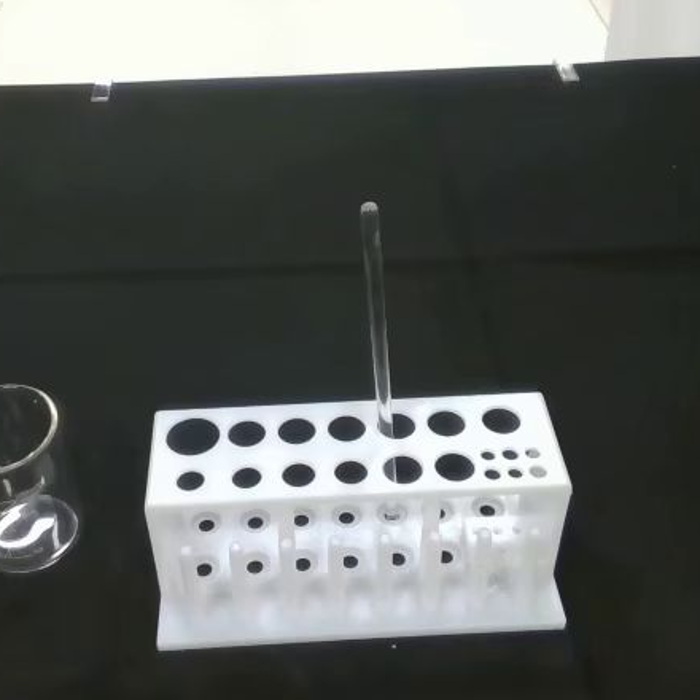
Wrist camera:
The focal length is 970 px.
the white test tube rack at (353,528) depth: 55.0 centimetres.
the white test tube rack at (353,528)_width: 13.2 centimetres.
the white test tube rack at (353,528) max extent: 22.6 centimetres.
